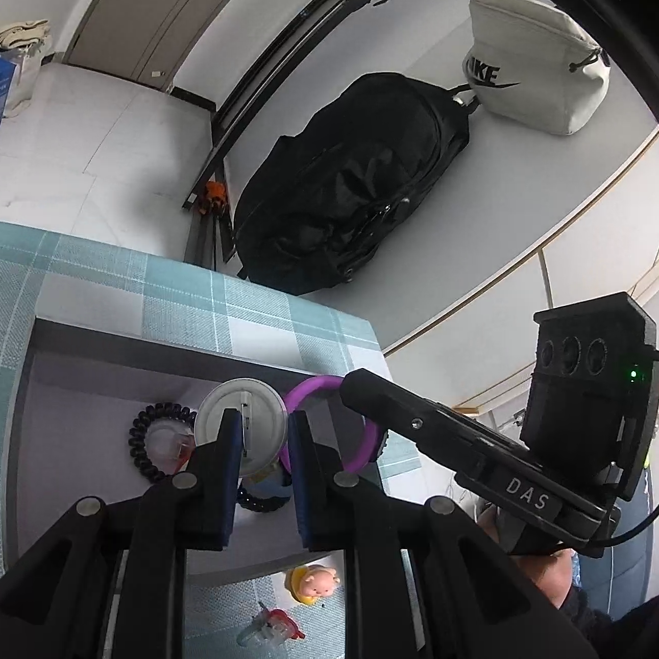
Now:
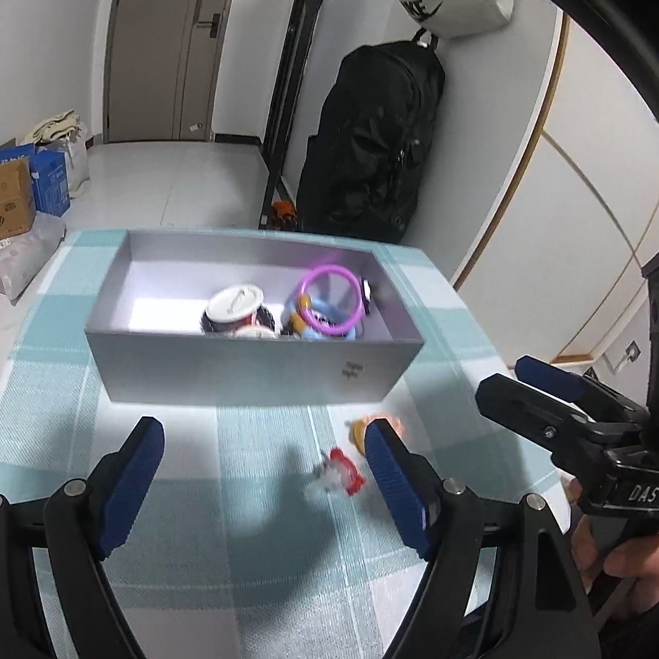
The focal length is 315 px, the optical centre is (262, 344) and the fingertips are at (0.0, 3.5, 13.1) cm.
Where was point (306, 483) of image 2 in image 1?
[245, 635]
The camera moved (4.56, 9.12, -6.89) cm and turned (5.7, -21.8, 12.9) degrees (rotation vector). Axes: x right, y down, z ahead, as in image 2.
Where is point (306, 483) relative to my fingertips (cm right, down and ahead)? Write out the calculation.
In image 1: (245, 635)
Lens distortion: too large to triangulate
Depth by eye ≈ 16.2 cm
Right of the camera ≈ 2.5 cm
Down from the camera ≈ 7.8 cm
Offset = (right, down, depth) - fingertips = (2.5, 7.8, 16.2) - (0.0, 3.5, 13.1) = (2.5, 4.3, 3.1) cm
Between the fingers? no
